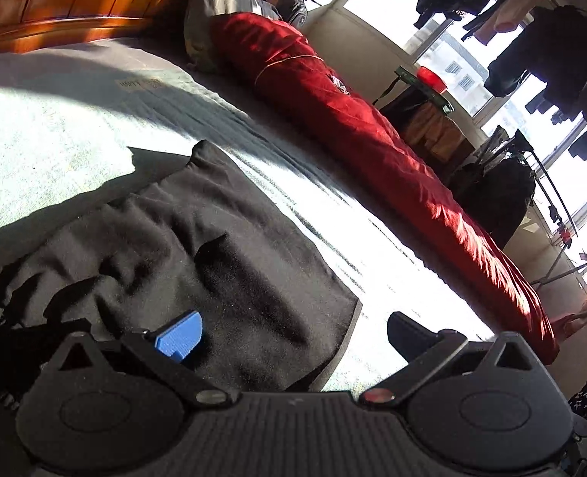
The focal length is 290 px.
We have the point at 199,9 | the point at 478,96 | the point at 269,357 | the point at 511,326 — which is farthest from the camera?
the point at 478,96

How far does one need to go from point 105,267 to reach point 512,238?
3176 mm

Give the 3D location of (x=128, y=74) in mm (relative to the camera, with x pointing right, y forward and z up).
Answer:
(-307, 401, 307)

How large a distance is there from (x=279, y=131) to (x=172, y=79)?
269mm

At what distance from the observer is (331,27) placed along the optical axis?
1.89 m

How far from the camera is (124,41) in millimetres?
499

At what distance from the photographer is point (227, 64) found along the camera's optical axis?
666mm

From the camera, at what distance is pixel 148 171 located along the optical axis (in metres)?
0.29

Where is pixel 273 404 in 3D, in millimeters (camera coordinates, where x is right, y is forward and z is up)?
(-5, 57, -38)

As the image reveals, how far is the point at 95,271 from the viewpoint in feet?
0.48

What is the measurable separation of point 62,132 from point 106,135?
60 mm

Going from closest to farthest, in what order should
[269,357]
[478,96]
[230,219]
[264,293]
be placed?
[269,357], [264,293], [230,219], [478,96]

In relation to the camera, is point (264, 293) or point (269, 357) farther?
point (264, 293)

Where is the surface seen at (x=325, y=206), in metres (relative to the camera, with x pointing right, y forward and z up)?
(0.056, 0.495, 0.056)

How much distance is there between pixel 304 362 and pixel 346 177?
535 millimetres

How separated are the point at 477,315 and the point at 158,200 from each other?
2.629ft

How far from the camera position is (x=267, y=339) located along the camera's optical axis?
205 millimetres

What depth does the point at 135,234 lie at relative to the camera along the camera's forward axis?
18.1 cm

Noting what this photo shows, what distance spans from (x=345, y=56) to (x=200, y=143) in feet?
7.27

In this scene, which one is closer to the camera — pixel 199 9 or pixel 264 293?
pixel 264 293

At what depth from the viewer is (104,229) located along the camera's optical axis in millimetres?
166

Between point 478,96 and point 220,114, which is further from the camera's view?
point 478,96

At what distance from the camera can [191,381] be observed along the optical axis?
0.07 m
